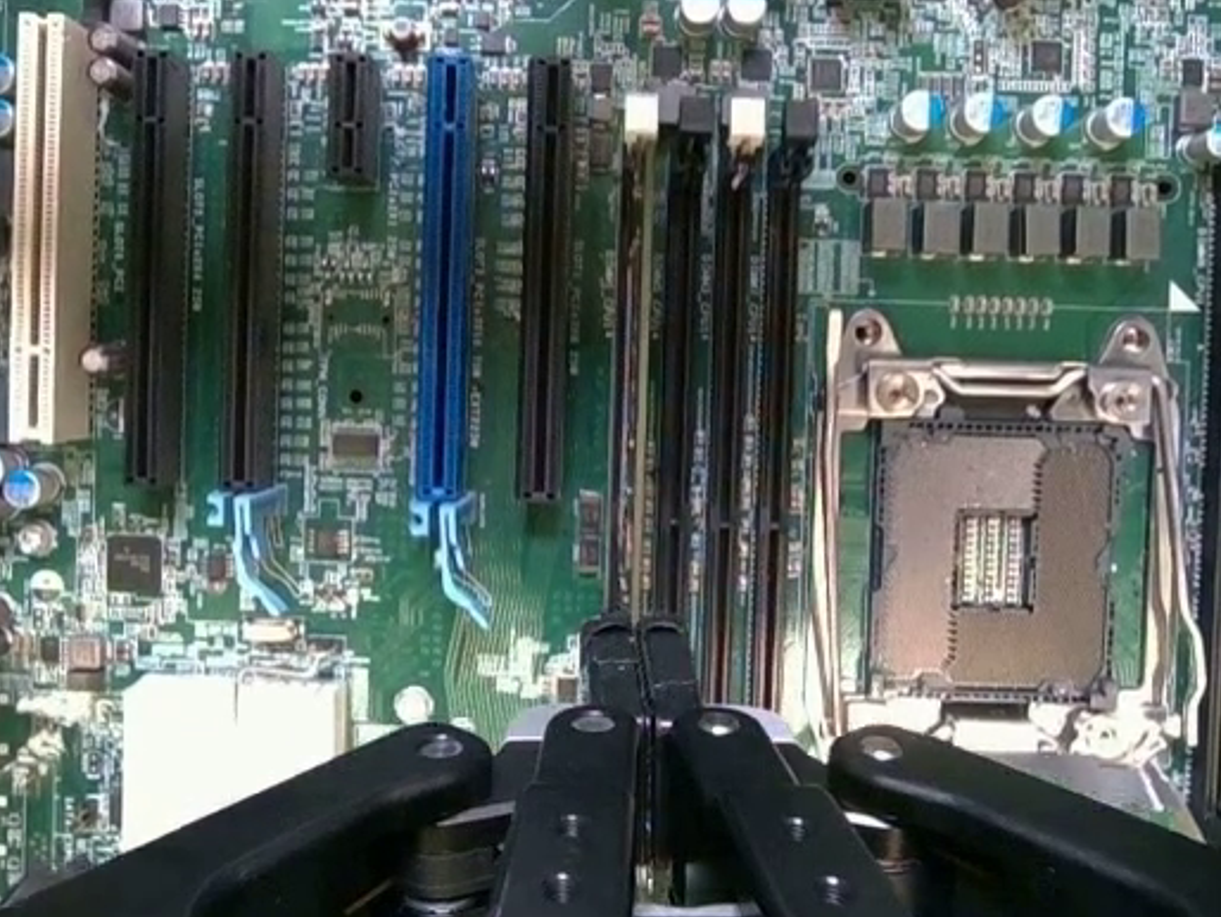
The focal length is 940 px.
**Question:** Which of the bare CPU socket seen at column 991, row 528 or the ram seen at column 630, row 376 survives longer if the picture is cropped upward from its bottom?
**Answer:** the ram

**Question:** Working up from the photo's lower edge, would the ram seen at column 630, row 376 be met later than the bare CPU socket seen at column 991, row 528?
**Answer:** yes

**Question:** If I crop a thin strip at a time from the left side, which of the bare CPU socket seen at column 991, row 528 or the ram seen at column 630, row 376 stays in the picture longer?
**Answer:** the bare CPU socket

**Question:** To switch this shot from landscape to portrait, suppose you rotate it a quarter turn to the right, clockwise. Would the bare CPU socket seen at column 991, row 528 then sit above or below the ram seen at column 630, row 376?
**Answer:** below

